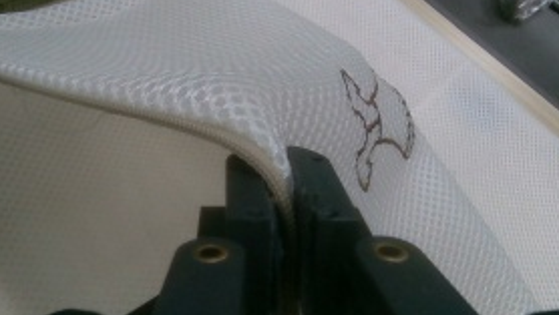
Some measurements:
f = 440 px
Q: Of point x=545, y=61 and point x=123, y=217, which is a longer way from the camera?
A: point x=545, y=61
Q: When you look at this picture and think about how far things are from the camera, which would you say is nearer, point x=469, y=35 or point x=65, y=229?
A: point x=65, y=229
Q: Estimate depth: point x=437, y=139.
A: 32.7 centimeters
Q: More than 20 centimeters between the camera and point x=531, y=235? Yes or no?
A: yes
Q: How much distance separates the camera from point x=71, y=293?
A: 19.0 centimeters
